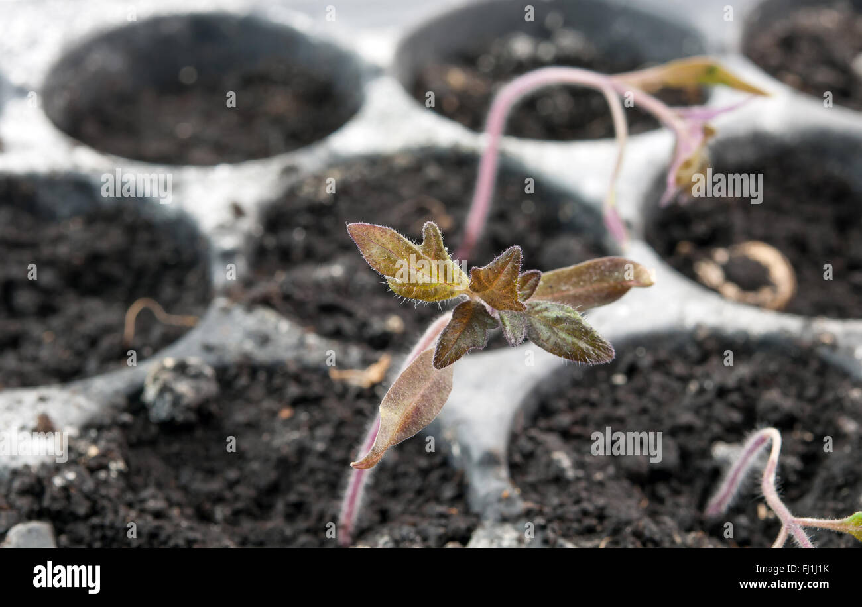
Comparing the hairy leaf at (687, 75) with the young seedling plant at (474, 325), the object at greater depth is the hairy leaf.
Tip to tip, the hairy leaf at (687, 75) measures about 2.0 centimetres.
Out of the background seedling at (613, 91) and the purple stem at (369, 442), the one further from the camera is the background seedling.
